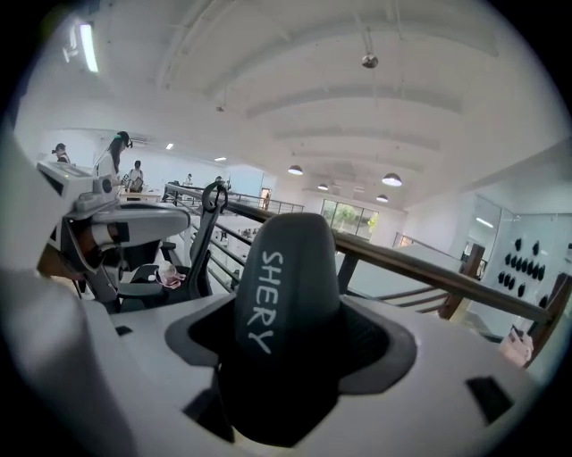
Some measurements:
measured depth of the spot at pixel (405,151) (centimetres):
318.3
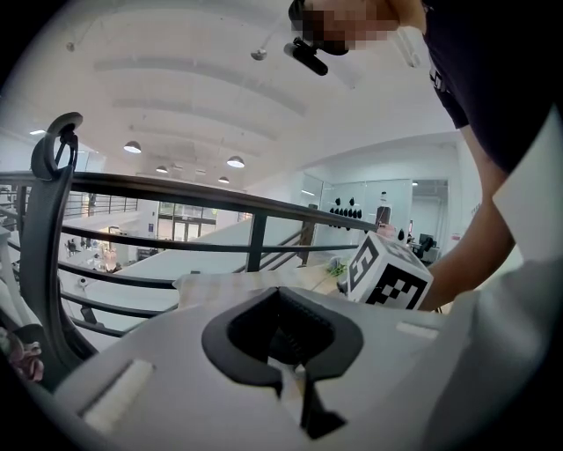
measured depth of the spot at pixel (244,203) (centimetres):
52.7
